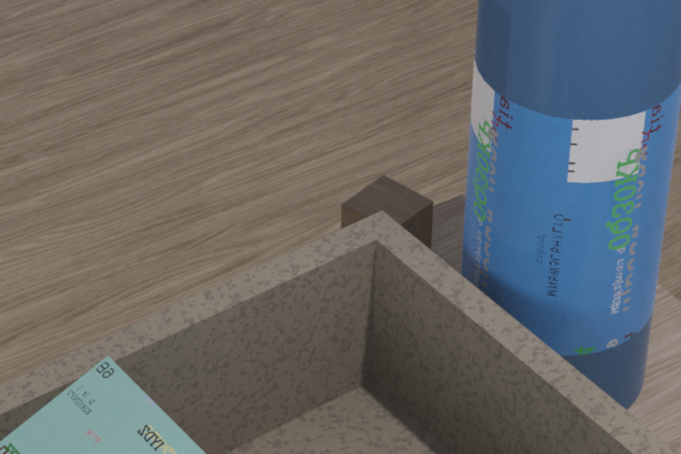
Operator: Need depth of the spot at 594,412 from the camera. (Unit: centimeters) Format: JSON
Robot: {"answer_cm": 80.1}
Operator: What's the camera depth reading for the spot at 96,70? (Unit: centimeters) Format: JSON
Robot: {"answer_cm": 226.4}
Operator: Tell me the distance from the viewpoint to the spot at 199,32. (Unit: centimeters) Format: JSON
Robot: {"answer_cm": 231.9}
Operator: The spot at 660,196 — depth? (Unit: centimeters) Format: JSON
Robot: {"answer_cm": 85.1}
Operator: what's the real distance the spot at 199,32 to the spot at 96,70
(Unit: centimeters) Format: JSON
Robot: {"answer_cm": 12.0}
Operator: How much is the distance from the spot at 635,311 to the spot at 594,412? (Unit: centimeters) Format: JSON
Robot: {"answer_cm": 8.6}
Operator: Find the depth of the spot at 635,311. (Unit: centimeters) Format: JSON
Robot: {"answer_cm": 87.7}
Operator: How far away does the spot at 587,18 sit from the point where this was shot? (Unit: centimeters) Format: JSON
Robot: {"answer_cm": 78.4}
